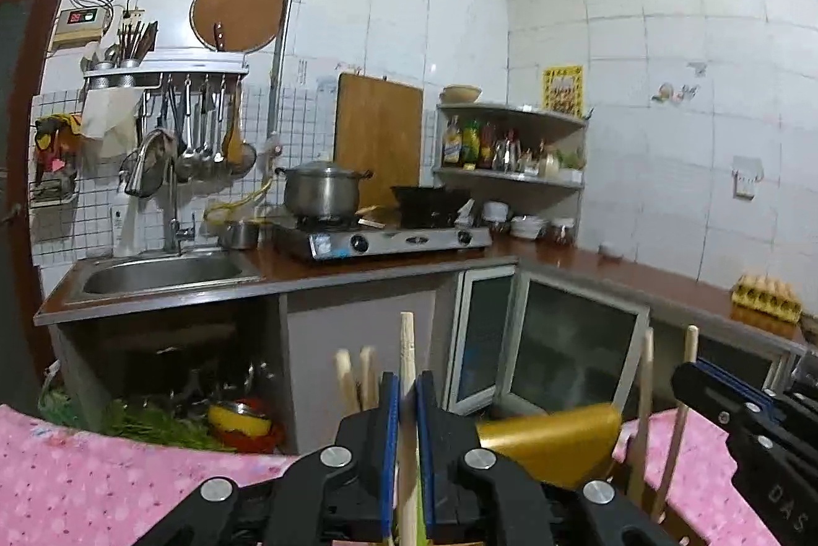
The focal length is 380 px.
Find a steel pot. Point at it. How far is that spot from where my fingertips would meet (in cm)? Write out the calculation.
Where the fingertips would meet: at (404, 390), depth ≈ 13.1 cm
Steel pot: at (318, 190), depth ≈ 109.9 cm
Ahead = object depth - fingertip depth = 109.9 - 13.1 = 96.8 cm
Right of the fingertips ≈ -25.9 cm
Down from the fingertips ≈ -33.3 cm
Total distance = √(ahead² + right² + down²) = √(96.8² + (-25.9)² + (-33.3)²) = 105.6 cm
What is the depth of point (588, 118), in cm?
160.8
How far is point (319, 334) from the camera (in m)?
1.028
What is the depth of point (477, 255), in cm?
133.3
